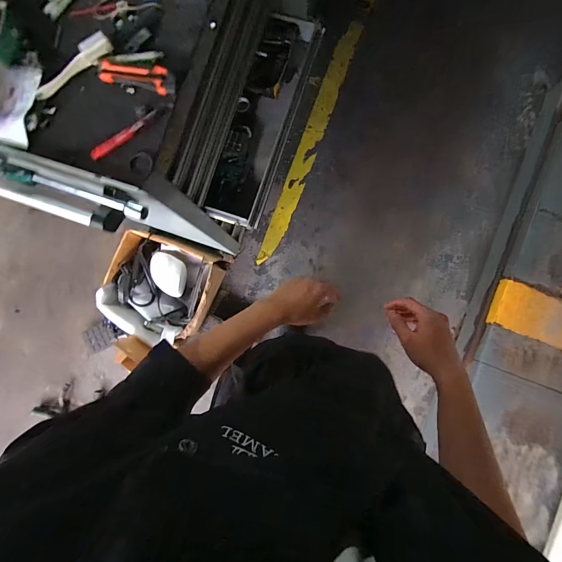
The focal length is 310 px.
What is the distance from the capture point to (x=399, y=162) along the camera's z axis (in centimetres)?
164.4

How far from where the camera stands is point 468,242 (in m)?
1.565

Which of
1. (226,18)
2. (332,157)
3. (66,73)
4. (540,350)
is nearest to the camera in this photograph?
(66,73)

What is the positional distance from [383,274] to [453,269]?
33.1 centimetres

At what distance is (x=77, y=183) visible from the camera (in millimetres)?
606

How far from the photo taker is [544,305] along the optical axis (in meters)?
1.310

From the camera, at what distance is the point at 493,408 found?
1.280 meters

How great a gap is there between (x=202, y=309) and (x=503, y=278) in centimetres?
127.7

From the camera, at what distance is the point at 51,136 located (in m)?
0.594

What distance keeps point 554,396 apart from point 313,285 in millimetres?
1357

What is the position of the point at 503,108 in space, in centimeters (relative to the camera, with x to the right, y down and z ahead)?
(113.5, -88.0, 160.8)

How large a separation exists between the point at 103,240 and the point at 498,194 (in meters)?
2.067

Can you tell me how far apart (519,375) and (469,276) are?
0.494 metres

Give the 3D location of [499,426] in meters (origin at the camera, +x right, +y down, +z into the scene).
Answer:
(0.884, 0.588, 1.276)

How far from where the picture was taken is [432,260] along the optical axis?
1.561 m

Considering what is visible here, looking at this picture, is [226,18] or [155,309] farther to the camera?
[155,309]

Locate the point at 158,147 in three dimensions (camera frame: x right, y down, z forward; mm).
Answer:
(-221, -240, 569)

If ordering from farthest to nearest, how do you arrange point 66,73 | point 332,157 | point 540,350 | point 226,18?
point 332,157, point 540,350, point 226,18, point 66,73

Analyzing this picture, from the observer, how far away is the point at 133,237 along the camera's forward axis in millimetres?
1419

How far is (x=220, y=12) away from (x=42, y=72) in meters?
0.350

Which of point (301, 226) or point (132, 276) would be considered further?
point (301, 226)

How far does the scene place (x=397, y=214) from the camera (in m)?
1.626

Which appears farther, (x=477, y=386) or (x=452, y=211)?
(x=452, y=211)
